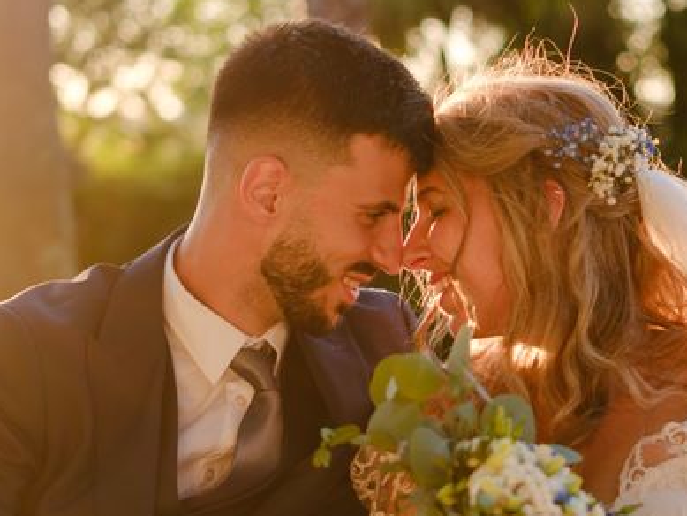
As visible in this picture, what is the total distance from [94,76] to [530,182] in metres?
25.9

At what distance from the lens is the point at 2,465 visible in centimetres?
320

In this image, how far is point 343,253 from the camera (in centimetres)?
336

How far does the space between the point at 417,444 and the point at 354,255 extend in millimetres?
764

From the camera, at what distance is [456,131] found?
3355 millimetres

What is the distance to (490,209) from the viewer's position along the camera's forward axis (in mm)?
3314

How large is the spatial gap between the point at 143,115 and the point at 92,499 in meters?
26.4

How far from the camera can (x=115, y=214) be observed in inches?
701

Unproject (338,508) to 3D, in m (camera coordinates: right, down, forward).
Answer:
(-0.01, 0.51, 3.42)

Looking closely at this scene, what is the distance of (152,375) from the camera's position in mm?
3294

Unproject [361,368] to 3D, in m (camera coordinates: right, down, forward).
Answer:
(0.04, 0.23, 3.50)

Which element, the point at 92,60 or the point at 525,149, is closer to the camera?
the point at 525,149

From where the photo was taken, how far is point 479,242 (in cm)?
333

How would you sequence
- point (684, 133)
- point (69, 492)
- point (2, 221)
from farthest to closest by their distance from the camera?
point (684, 133)
point (2, 221)
point (69, 492)

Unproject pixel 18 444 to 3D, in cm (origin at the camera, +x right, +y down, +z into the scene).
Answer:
(-61, 35, 321)

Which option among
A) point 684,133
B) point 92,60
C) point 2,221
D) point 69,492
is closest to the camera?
point 69,492

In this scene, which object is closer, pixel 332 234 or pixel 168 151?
pixel 332 234

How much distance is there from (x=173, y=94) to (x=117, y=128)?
1144 millimetres

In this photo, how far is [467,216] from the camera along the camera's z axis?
3.34m

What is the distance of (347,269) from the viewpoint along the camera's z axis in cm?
337

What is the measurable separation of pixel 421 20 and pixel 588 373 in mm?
20156

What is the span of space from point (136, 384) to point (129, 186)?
48.5 feet

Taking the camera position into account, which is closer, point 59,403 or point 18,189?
point 59,403
